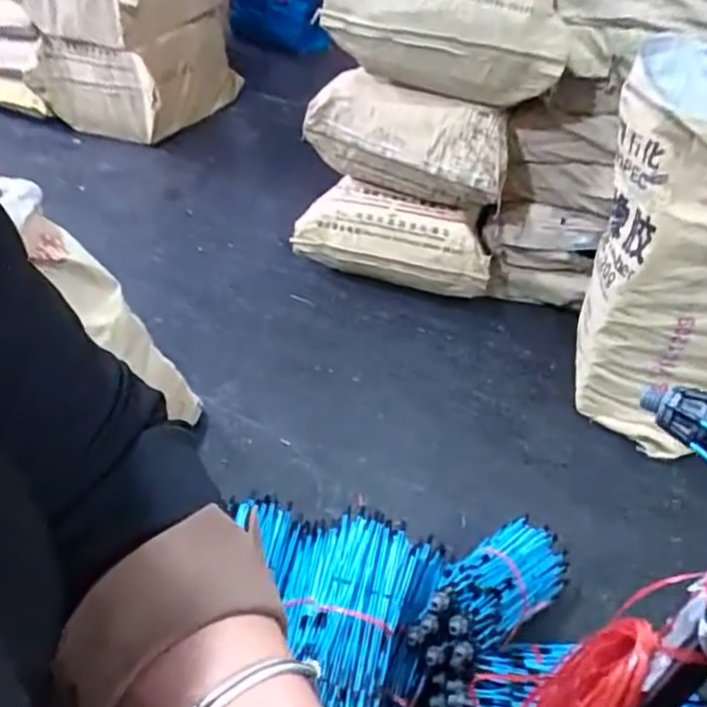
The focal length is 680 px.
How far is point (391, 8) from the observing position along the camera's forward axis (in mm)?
1687

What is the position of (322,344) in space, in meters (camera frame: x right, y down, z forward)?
(-0.083, -0.023, 1.844)

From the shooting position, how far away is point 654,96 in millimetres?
1292

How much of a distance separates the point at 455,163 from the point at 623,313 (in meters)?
0.55

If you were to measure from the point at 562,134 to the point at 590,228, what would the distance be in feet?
0.82

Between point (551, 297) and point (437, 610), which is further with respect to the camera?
point (551, 297)

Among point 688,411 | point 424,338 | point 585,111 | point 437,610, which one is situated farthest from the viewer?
point 424,338

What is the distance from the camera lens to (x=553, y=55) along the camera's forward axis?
1.52 m

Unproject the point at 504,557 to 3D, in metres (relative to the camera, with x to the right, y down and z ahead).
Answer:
(0.232, 0.313, 1.041)

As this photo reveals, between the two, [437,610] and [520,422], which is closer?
[437,610]

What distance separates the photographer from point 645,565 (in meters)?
1.28

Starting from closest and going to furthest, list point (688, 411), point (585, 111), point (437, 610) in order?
point (688, 411) < point (437, 610) < point (585, 111)

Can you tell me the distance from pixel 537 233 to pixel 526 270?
0.11m

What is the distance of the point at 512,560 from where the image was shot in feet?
3.45

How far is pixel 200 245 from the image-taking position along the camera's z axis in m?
2.27

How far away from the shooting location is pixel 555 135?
1672 millimetres

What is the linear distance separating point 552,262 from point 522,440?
541mm

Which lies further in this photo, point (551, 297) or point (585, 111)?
point (551, 297)

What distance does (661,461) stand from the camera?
1496 mm

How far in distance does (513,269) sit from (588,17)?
0.67 metres

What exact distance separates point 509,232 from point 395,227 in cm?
30.9

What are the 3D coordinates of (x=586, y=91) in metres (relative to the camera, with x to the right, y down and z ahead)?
(0.524, -0.589, 1.524)

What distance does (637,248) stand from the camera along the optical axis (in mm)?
1261
